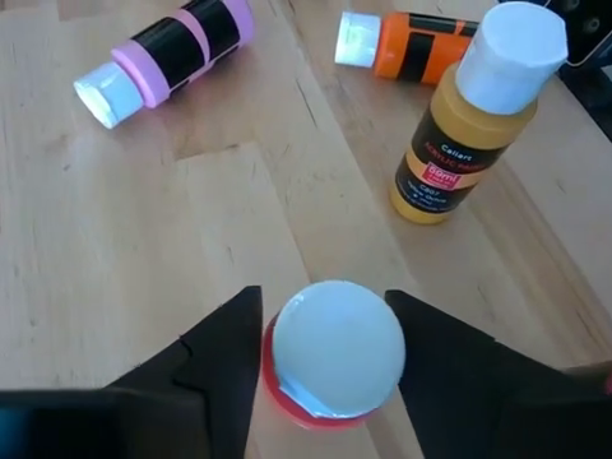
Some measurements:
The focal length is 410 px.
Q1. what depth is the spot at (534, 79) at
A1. 12.3 centimetres.

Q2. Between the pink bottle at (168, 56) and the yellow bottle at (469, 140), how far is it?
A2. 14.8 centimetres.

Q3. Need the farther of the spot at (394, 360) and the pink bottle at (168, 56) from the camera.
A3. The pink bottle at (168, 56).

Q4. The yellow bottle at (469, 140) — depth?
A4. 14.6 centimetres.

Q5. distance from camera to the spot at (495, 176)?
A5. 22.1 centimetres.

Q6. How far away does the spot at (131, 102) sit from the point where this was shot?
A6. 20.1 centimetres.

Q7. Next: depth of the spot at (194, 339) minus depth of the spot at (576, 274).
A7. -12.7 centimetres.

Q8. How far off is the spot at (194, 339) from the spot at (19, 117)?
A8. 21.0 centimetres.

